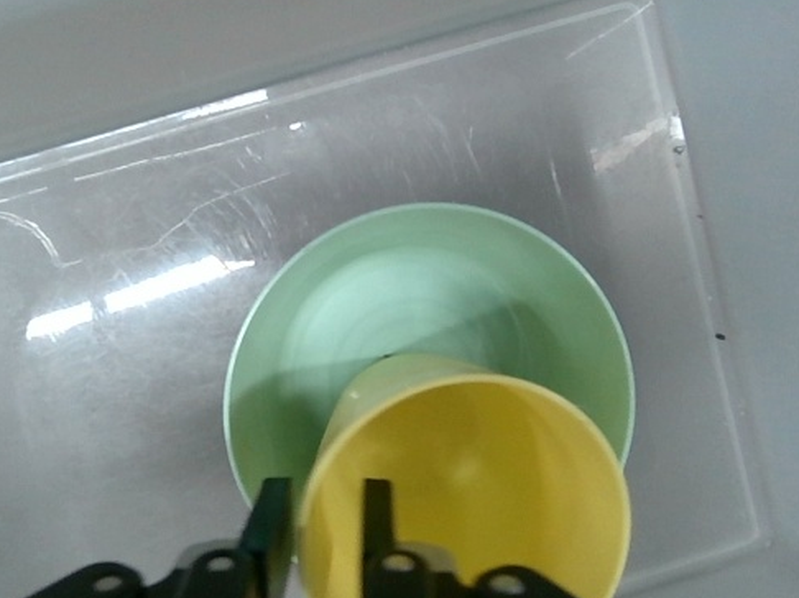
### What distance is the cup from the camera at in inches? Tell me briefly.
The z-distance from the camera to the cup is 7.9in.

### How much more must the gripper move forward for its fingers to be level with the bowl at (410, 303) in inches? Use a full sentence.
Looking down the gripper's axis, the fingertips are behind the bowl by 2.8in.

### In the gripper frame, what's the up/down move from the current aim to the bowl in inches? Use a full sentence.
In the end effector frame, the vertical misalignment between the approach axis and the bowl is 2.2in up.

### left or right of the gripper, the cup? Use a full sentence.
Aligning the TCP with the cup requires a shift to the right.

